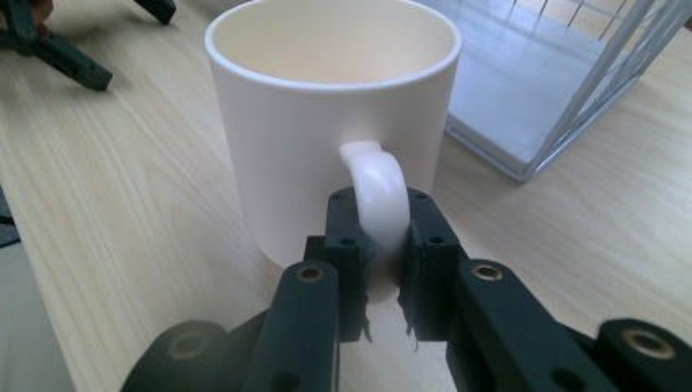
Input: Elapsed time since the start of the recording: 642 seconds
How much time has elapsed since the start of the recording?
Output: The elapsed time since the start of the recording is 642 seconds.
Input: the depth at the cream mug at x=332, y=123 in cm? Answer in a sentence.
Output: From the viewpoint of this photo, the cream mug at x=332, y=123 is 8.8 cm away.
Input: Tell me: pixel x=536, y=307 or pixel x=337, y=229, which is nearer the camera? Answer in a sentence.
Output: In this photo, of pixel x=536, y=307 and pixel x=337, y=229, the one closer to the camera is pixel x=536, y=307.
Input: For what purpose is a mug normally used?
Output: A mug is normally used for drinking beverages such as coffee or tea.
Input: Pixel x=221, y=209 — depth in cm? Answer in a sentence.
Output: From the viewpoint of this photo, pixel x=221, y=209 is 19.8 cm away.
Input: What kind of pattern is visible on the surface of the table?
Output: A light wood grain
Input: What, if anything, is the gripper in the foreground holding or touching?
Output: The handle of a mug
